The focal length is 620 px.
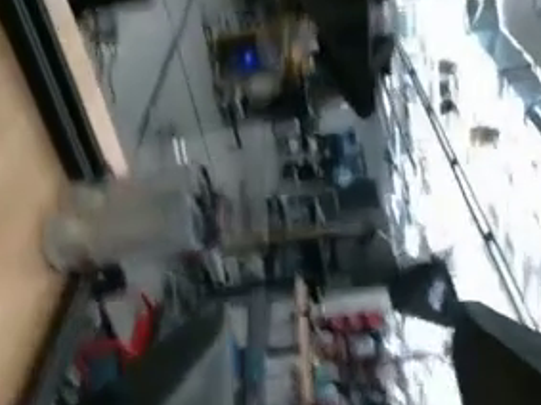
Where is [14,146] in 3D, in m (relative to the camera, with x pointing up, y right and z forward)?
(0.053, -0.242, 0.588)

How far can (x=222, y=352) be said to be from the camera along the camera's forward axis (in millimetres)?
94

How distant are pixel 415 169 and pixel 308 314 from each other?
1.574 m

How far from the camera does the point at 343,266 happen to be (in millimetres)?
4053

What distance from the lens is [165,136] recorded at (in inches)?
157.13

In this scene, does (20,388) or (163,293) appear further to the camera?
(163,293)

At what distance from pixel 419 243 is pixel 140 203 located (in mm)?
4114

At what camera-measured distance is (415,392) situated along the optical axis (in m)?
3.908

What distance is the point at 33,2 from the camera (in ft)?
2.066

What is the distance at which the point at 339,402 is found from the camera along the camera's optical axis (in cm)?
342.7

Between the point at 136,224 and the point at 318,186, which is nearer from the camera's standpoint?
the point at 136,224

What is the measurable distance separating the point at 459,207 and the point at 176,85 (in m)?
2.223

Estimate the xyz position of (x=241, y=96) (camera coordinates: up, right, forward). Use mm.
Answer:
(856, -234, 5089)

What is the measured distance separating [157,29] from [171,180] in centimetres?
390.1

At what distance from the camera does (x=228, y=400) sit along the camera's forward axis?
0.100 m

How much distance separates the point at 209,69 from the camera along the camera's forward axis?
5.055 meters

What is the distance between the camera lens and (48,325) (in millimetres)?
592

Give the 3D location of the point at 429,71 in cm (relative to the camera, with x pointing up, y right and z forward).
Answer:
(99.2, 120.5, 476.3)

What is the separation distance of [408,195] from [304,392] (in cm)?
192.6

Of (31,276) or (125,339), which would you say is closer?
(31,276)

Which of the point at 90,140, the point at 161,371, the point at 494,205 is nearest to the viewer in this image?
the point at 161,371

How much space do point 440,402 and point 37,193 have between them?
12.175 ft

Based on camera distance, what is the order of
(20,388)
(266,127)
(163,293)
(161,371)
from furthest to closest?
(266,127), (163,293), (20,388), (161,371)
